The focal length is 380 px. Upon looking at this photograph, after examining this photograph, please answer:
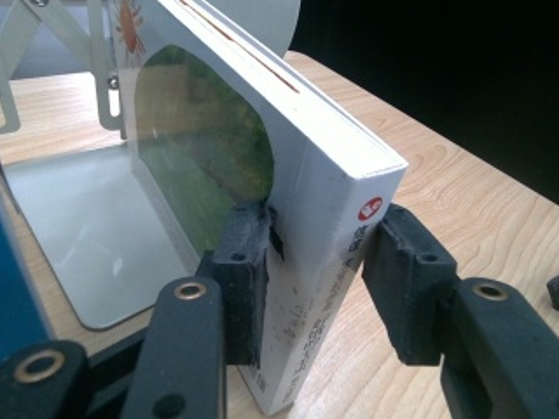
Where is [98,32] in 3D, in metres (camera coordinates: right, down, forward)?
(-0.106, -0.104, 0.220)

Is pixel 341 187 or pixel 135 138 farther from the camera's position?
pixel 135 138

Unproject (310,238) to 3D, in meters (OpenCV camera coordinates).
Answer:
(0.007, 0.007, 0.086)

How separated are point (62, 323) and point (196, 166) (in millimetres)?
98

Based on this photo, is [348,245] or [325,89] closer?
[348,245]

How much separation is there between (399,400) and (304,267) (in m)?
0.127

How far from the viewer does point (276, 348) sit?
121 millimetres

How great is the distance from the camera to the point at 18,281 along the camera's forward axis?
79 mm

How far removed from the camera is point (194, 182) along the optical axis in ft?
0.516

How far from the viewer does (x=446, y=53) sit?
0.760 meters

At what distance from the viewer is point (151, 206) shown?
0.232 metres

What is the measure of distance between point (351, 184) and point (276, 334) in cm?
6.5

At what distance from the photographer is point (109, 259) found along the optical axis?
199mm

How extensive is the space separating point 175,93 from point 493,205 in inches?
11.35

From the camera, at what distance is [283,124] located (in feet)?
0.271

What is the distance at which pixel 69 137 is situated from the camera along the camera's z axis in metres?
0.269

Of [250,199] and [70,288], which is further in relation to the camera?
[70,288]

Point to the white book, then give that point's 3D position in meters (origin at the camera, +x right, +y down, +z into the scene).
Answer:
(325, 175), at (0.009, -0.007, 0.076)
